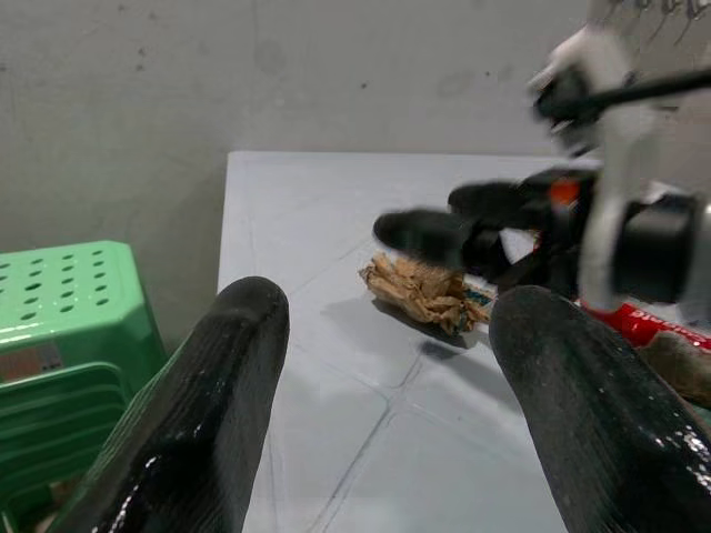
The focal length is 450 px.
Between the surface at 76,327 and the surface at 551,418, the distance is 23.1 in.
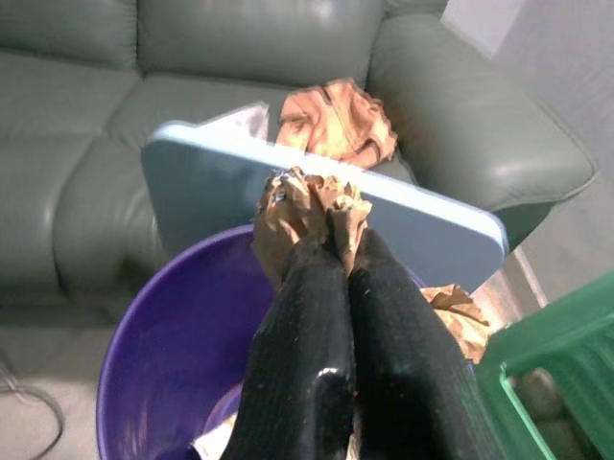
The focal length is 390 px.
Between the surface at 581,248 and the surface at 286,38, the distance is 33.7 in.
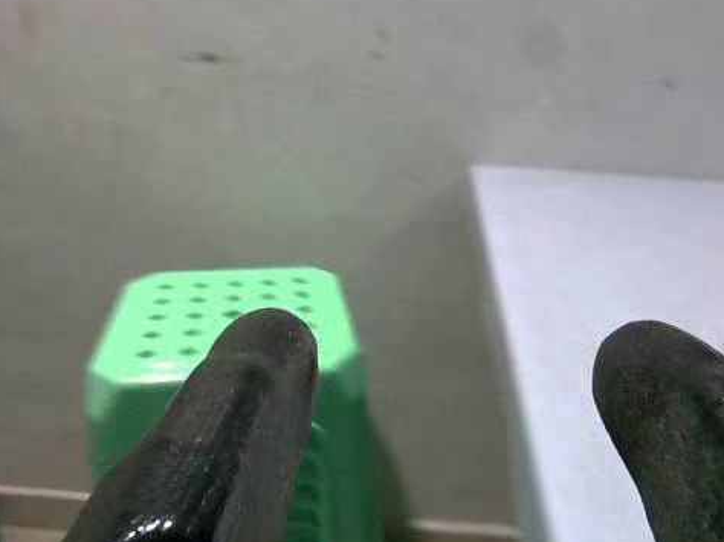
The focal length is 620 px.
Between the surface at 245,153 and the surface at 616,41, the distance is 20.5 in.
